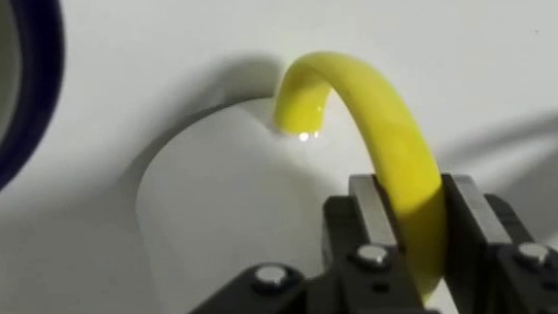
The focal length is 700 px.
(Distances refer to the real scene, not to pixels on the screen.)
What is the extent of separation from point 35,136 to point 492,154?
0.207 metres

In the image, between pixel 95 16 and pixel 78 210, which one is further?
pixel 78 210

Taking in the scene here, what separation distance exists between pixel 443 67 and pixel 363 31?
0.117 ft

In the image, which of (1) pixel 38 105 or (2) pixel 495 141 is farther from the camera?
(2) pixel 495 141

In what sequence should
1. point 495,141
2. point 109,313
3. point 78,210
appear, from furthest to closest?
point 109,313, point 495,141, point 78,210

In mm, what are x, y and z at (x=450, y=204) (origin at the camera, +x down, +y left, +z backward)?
(10, -37, -154)

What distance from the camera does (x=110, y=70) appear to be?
0.202 meters

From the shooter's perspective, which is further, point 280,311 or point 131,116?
point 131,116

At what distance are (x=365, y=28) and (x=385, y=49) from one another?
1.2cm

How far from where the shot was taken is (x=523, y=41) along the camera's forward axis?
0.766 ft

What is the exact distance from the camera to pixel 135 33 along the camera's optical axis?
0.637ft

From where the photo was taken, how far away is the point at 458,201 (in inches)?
5.91

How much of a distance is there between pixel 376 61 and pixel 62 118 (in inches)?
3.89

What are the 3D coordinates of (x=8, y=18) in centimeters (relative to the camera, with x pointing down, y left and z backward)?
(-1.8, 3.6, -9.2)

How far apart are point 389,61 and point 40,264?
0.145m

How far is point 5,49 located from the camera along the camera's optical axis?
99 millimetres

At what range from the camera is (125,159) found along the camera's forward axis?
22.9 cm

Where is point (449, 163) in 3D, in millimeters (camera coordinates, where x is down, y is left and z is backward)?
(2, -66, -272)

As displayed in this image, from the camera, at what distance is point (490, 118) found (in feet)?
0.848

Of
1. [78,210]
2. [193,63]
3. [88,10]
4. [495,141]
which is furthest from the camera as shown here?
[495,141]

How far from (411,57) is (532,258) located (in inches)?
4.46

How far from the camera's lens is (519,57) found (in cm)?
23.8

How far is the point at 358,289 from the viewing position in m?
0.115
